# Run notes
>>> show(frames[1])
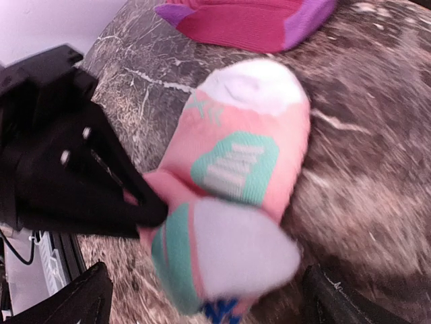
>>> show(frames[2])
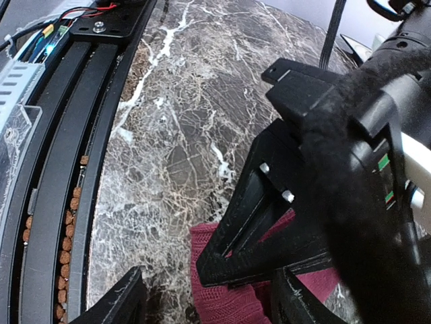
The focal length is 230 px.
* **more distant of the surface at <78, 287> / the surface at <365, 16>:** the surface at <365, 16>
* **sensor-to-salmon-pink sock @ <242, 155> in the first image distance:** 5 inches
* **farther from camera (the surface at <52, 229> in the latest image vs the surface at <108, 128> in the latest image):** the surface at <108, 128> in the latest image
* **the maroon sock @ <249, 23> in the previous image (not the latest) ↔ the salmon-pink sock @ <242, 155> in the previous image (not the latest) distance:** 5 inches
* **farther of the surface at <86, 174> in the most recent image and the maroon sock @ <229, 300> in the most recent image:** the surface at <86, 174> in the most recent image
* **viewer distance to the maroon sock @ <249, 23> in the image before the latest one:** 6 inches
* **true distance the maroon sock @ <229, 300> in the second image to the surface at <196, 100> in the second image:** 6 inches
